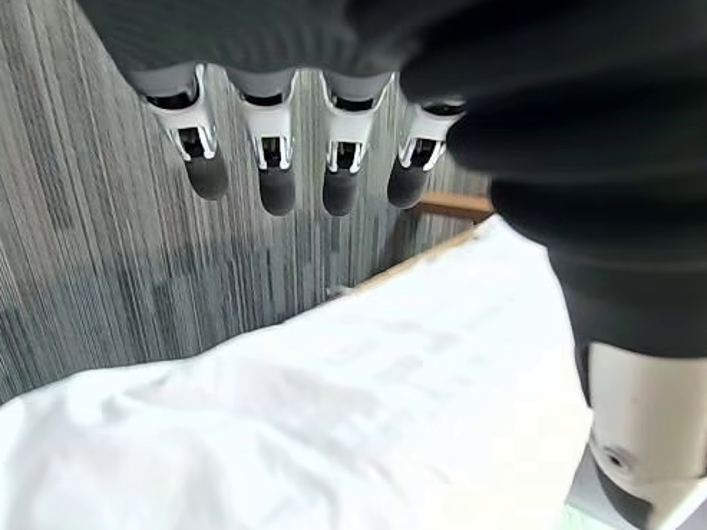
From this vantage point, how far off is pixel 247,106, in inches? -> 5.7 inches
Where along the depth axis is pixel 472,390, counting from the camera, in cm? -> 46.2 centimeters
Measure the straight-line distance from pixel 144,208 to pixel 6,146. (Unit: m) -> 0.214 meters
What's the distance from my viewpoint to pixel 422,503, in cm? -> 35.5 centimeters
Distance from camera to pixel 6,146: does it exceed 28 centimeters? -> yes
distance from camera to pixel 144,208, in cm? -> 81.6 centimeters
